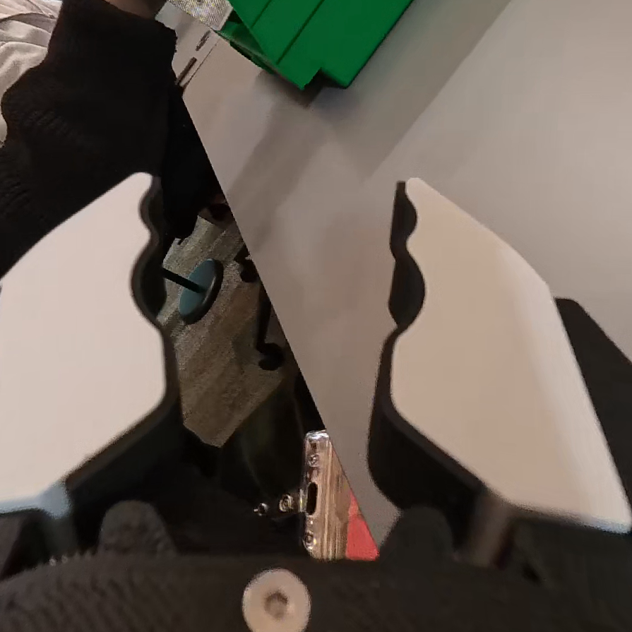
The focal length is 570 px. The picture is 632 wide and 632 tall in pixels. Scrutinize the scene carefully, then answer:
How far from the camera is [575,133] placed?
20.7 centimetres

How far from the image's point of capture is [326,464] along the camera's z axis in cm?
32.8

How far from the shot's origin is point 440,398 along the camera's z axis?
3.13 inches

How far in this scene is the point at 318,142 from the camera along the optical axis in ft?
1.147

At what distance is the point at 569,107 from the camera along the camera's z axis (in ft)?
0.697

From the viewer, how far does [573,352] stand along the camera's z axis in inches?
3.44

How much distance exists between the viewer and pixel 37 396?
0.246 ft

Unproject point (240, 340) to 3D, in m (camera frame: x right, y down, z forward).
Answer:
(-0.230, 0.053, 1.712)

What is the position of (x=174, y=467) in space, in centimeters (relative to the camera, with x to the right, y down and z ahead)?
(-9.0, 9.0, 37.4)

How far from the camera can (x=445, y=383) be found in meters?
0.081

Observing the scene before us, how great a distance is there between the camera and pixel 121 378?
78 millimetres

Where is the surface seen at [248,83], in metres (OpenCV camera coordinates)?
(-0.063, -0.218, 0.496)
